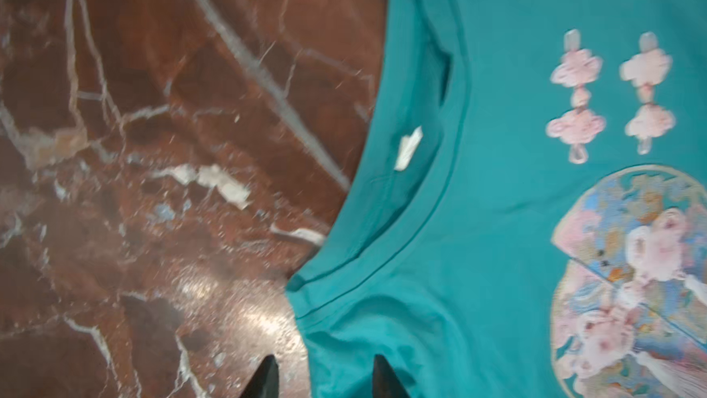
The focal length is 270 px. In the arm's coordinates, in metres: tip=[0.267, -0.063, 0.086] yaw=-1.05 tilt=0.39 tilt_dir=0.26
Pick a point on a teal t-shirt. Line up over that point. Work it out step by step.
Teal t-shirt: at (511, 264)
Spot straight below the gripper: (308, 296)
Offset right in the image ≈ 0.132 m
Offset up in the image ≈ 0.015 m
Image right, in the arm's axes = (cos(yaw), sin(yaw)) = (cos(-1.05), sin(-1.05)) = (0.498, -0.867)
Image up, in the arm's axes = (-sin(yaw), cos(yaw)) = (0.867, 0.498)
Move = offset right · image right + offset up · image up = 0.132 · (0.498, -0.867) + 0.015 · (0.867, 0.498) = (0.079, -0.107) m
Goal = tip + move = (0.267, -0.063) + (0.079, -0.107) = (0.346, -0.170) m
Distance to move = √(0.079² + (-0.107)²) = 0.133 m
Lined up before moving (within 0.02 m)? 0.133 ≥ 0.02, so no
